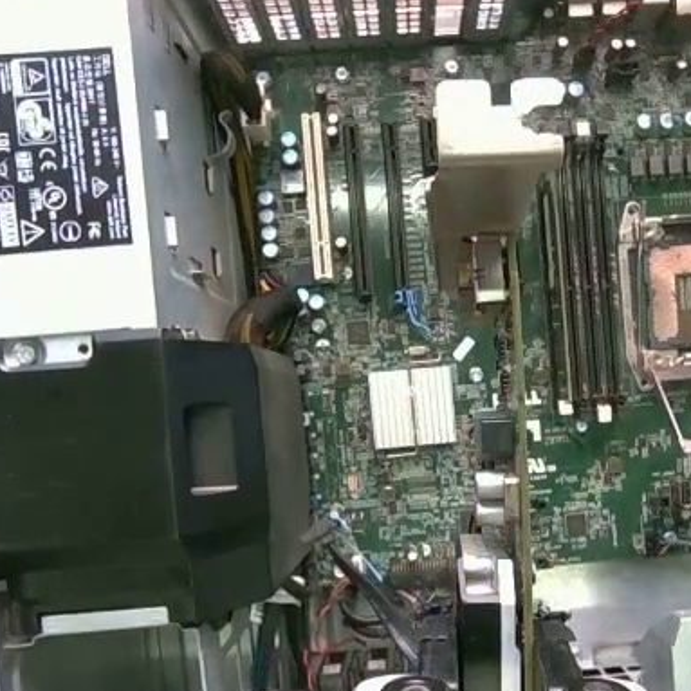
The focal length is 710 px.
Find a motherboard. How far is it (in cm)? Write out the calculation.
Pixel: (679, 242)
Edges: (535, 21), (578, 561)
Span in pixels = √((578 - 535)² + (561 - 21)²) = 542 px
Physical span ≈ 29.4 cm
Depth = focal length × physical span / span in pixels = 710 × 29.4 / 542 = 38.5 cm
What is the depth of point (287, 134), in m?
0.368
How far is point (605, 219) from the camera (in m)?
0.382
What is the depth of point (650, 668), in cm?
34.4
